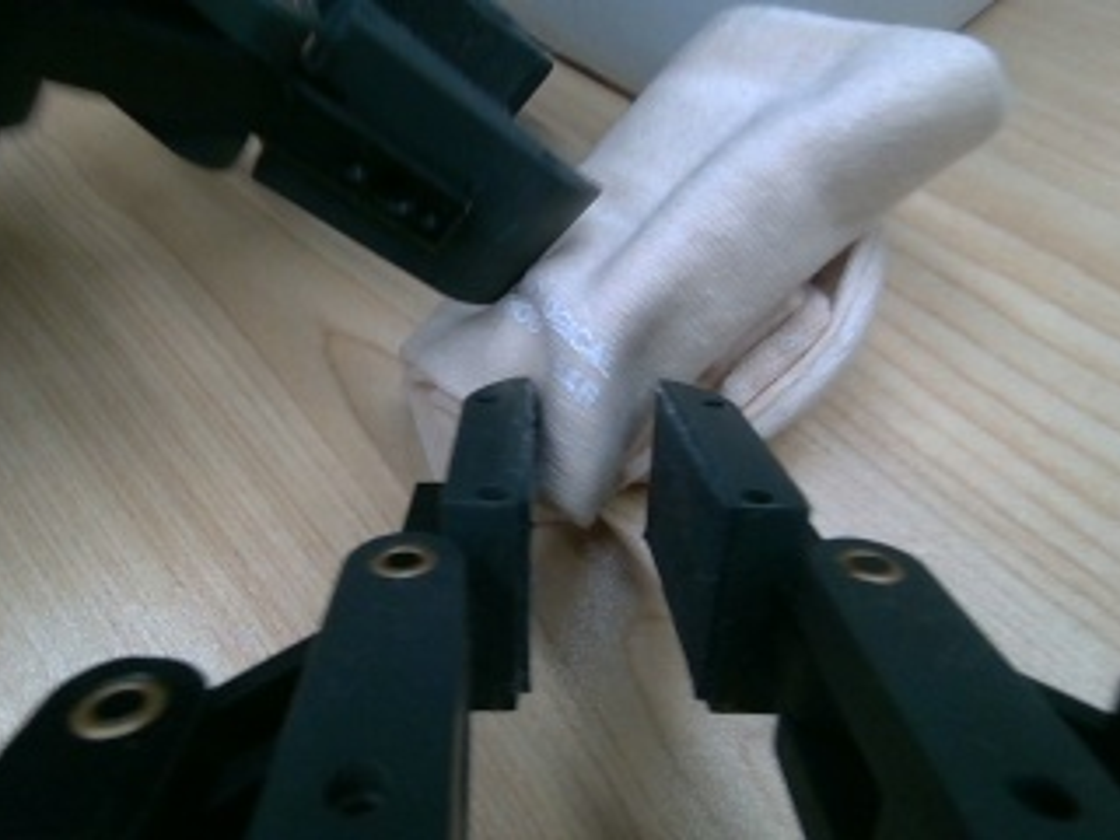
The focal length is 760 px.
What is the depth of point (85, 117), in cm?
17.9
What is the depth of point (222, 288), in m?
0.148
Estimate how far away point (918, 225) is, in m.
0.150
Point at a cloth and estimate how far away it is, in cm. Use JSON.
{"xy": [708, 281], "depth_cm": 9.0}
